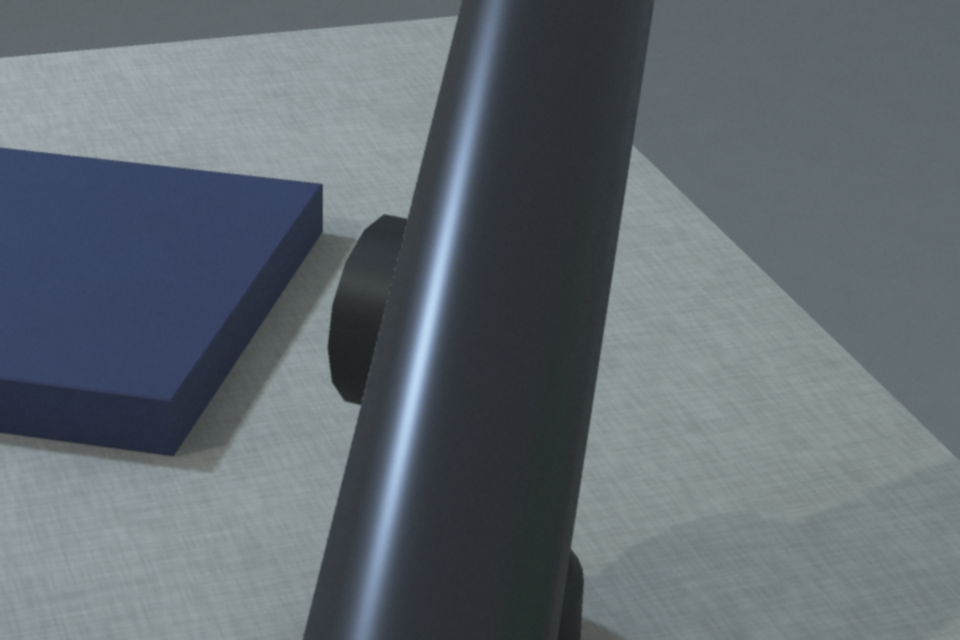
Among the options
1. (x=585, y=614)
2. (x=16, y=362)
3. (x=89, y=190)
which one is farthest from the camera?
(x=89, y=190)

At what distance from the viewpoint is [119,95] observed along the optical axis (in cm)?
125.9

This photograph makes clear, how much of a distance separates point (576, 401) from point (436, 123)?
0.094 meters

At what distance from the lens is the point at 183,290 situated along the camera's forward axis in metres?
0.990

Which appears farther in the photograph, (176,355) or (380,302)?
(176,355)

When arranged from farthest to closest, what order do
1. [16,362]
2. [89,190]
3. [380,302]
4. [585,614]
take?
1. [89,190]
2. [16,362]
3. [585,614]
4. [380,302]

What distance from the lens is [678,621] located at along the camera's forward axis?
82.3cm

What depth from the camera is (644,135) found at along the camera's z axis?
3145 millimetres

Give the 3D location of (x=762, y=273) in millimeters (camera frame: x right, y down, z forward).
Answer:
(133, -22, 1081)

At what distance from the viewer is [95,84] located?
127.3cm

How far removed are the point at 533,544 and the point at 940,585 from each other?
433 mm

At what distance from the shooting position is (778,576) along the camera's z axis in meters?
0.851

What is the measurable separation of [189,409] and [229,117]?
34.0 cm

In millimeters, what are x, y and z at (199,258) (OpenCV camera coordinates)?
(-124, -27, 1019)

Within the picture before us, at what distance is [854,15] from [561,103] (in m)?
3.156

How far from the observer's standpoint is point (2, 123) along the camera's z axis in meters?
1.219

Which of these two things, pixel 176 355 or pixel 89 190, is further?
pixel 89 190

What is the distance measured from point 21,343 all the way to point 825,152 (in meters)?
2.275

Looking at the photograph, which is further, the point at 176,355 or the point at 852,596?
the point at 176,355

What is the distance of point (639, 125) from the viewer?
125.08 inches

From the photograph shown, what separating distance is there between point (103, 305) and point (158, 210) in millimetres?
99

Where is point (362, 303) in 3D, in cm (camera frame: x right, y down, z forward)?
(-3.7, -0.5, 72.8)

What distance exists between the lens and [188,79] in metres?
1.284
